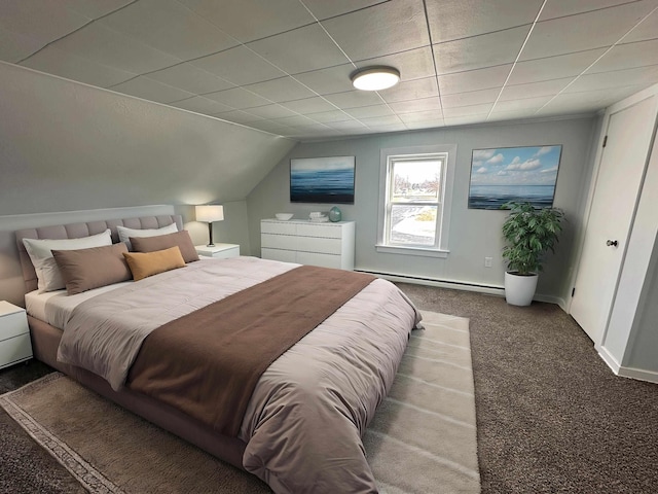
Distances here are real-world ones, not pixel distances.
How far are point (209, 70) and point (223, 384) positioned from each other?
1.90 m

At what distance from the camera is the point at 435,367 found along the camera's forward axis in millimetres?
2293

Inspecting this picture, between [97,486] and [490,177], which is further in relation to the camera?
[490,177]

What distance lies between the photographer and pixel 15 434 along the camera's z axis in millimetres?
1646

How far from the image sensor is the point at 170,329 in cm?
170

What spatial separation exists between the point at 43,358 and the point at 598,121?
218 inches

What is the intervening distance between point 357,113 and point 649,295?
2791 mm

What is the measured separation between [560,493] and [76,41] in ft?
10.6

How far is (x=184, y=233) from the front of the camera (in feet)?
11.1

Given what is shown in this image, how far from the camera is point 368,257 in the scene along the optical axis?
15.2ft

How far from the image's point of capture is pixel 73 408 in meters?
1.85

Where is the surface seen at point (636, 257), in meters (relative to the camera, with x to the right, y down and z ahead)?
(2.29, 0.08, 2.20)

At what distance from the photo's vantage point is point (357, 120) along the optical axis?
3365 millimetres

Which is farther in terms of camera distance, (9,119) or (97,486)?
(9,119)

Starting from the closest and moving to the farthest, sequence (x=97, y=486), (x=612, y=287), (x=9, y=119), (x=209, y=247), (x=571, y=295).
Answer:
(x=97, y=486) < (x=9, y=119) < (x=612, y=287) < (x=571, y=295) < (x=209, y=247)

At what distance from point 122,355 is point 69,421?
0.54m

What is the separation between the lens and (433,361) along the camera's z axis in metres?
2.38

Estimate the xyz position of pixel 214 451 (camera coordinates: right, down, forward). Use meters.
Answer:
(-0.59, 1.05, 1.52)

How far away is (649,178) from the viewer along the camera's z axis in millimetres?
2174

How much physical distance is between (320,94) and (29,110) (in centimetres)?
205

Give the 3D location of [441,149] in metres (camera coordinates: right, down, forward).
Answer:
(1.48, -1.28, 3.88)

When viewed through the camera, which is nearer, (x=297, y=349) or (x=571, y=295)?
(x=297, y=349)

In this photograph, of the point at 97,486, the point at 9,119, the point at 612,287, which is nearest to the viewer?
the point at 97,486
